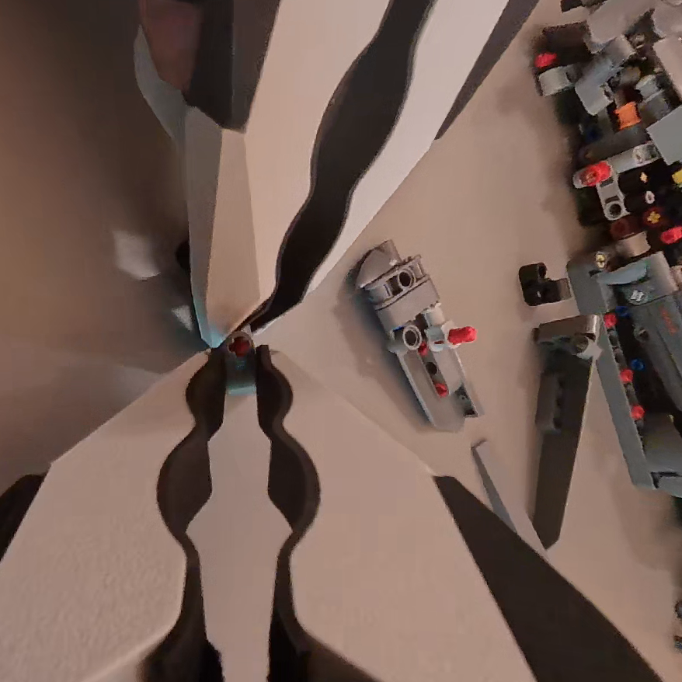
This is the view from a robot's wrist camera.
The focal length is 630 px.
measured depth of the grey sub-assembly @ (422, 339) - 8.5 inches
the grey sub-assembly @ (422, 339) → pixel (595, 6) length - 6.1 inches
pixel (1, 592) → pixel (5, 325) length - 3.5 inches
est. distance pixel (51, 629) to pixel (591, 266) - 10.0 inches
